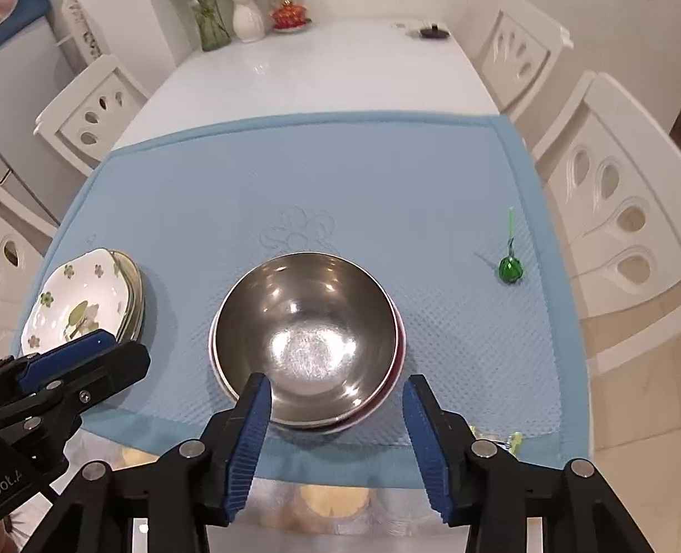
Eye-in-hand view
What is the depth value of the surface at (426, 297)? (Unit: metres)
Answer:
0.331 m.
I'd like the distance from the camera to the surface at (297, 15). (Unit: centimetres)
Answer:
76.0 cm.
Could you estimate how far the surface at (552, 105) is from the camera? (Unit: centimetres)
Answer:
46.8 cm.
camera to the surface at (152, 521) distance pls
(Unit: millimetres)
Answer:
50 mm.
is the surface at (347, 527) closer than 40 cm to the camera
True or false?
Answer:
True.
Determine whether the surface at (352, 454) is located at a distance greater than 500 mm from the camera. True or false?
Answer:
False.
